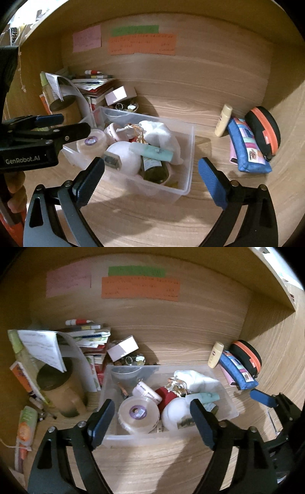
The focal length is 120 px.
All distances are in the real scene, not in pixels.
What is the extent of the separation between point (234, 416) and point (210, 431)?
6.56 inches

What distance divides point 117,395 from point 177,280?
0.341 meters

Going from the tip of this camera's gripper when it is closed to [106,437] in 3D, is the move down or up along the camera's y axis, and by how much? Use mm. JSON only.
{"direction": "down", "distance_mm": 58}

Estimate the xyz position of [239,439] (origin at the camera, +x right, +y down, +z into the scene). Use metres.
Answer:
(0.059, 0.047, 0.051)

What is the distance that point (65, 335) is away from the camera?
0.134m

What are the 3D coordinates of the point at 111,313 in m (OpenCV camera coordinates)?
(-0.109, -0.151, 0.271)

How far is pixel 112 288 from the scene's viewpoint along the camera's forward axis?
0.754 feet

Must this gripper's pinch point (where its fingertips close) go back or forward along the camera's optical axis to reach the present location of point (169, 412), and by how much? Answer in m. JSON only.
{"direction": "forward", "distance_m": 0.052}

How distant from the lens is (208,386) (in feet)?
0.670

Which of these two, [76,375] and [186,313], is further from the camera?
[186,313]

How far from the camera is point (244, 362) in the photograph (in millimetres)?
317

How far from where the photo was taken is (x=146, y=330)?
32.5 cm

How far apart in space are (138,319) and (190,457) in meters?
0.354

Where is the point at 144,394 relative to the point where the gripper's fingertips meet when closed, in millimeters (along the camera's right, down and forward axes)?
(-14, 10, 85)

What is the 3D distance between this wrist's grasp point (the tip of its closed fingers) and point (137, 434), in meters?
0.060

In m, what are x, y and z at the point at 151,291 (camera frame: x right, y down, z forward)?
(-0.002, -0.203, 0.256)

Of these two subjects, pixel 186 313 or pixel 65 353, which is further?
pixel 186 313

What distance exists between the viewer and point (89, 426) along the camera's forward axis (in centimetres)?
6.8

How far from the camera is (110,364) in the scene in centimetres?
27.5

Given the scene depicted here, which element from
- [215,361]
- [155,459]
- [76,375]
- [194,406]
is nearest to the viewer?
[194,406]

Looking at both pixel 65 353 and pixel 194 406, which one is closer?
pixel 194 406

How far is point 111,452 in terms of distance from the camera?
170mm

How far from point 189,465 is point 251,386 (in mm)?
318

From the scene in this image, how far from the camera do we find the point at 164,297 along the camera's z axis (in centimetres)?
27.1

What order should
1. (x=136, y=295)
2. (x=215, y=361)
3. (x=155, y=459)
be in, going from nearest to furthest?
1. (x=155, y=459)
2. (x=136, y=295)
3. (x=215, y=361)

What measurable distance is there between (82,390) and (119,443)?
0.143 metres

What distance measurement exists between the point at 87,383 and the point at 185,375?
232mm
